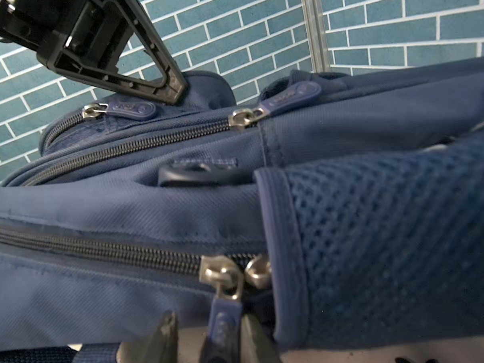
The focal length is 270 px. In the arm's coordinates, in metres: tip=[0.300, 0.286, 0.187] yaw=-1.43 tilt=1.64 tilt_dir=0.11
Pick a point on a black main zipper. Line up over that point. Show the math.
Black main zipper: pixel (220, 126)
Where the gripper would land: (201, 321)
Gap right in the picture ≈ 0.023 m
Gap up in the picture ≈ 0.064 m
Picture right, in the arm's axes = (cos(yaw), sin(yaw)) = (cos(-1.43), sin(-1.43)) = (0.140, -0.990)
Picture up, in the arm's axes = (-sin(yaw), cos(yaw)) = (0.990, 0.140)
Move = gap right × picture right + gap up × picture up = 0.023 × (0.140, -0.990) + 0.064 × (0.990, 0.140) = (0.067, -0.014) m
Goal = tip + move = (0.300, 0.286) + (0.067, -0.014) = (0.367, 0.272) m
Length of the move = √(0.067² + (-0.014)²) = 0.068 m
Lined up before the move (within 0.02 m)? 0.068 ≥ 0.02, so no
